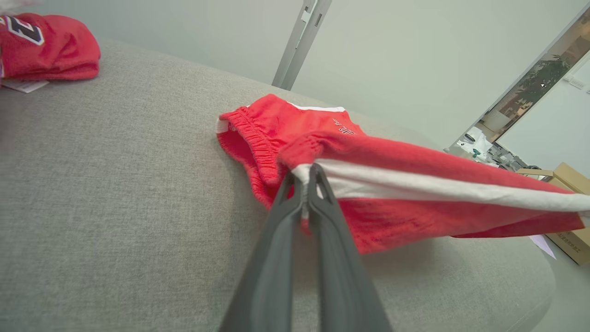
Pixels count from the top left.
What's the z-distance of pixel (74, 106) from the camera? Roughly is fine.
Approx. 199 mm.
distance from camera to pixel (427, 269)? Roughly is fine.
Approx. 251 mm.
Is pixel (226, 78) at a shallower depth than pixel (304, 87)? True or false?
True.
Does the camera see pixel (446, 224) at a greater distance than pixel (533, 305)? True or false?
False.
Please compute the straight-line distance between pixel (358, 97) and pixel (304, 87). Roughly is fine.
Approx. 228 mm.
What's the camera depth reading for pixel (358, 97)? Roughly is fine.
Approx. 888 mm.
